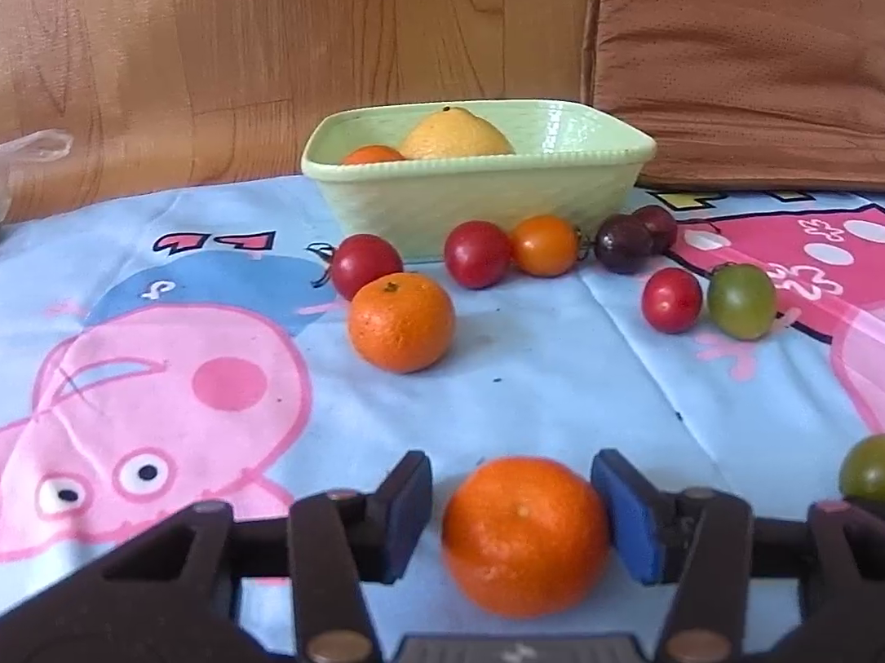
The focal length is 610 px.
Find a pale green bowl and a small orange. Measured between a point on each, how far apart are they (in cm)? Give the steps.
Pale green bowl: at (577, 160), depth ≈ 25.6 cm
Small orange: at (524, 539), depth ≈ 12.1 cm
Offset in the image plane ≈ 11.8 cm
Depth offset = 25.6 − 12.1 = 13.5 cm
Distance = √(offset in the image plane² + depth offset²) = √(11.8² + 13.5²) = 17.9 cm
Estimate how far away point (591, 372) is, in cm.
21.2
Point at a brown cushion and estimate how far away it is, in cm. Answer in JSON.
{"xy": [754, 46], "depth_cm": 47.9}
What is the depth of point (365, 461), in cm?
17.2
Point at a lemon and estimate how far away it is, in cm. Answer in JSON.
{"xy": [446, 134], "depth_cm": 28.2}
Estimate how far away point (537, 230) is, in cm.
26.4
